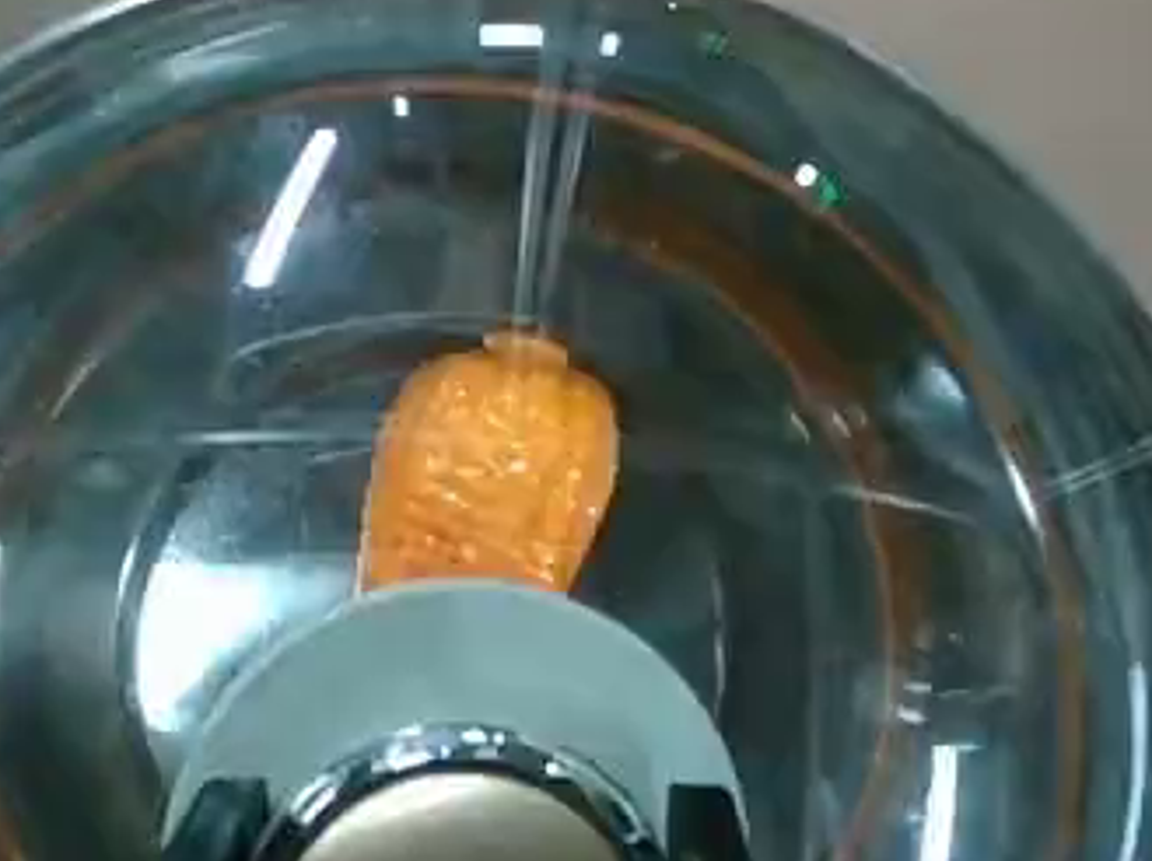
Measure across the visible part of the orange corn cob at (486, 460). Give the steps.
True span ≈ 4.6 cm
Opposite edges: (372, 460), (618, 460)
Span in pixels = 618 − 372 = 246 px
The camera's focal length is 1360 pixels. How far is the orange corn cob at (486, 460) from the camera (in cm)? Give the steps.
Distance = focal length × true span / span in pixels = 1360 × 4.6 / 246 = 25.4 cm
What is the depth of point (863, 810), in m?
0.267
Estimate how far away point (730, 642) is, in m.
0.289
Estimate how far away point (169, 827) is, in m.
0.153
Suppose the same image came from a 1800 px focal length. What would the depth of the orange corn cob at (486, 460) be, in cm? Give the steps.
Distance = focal length × true span / span in pixels = 1800 × 4.6 / 246 = 33.7 cm
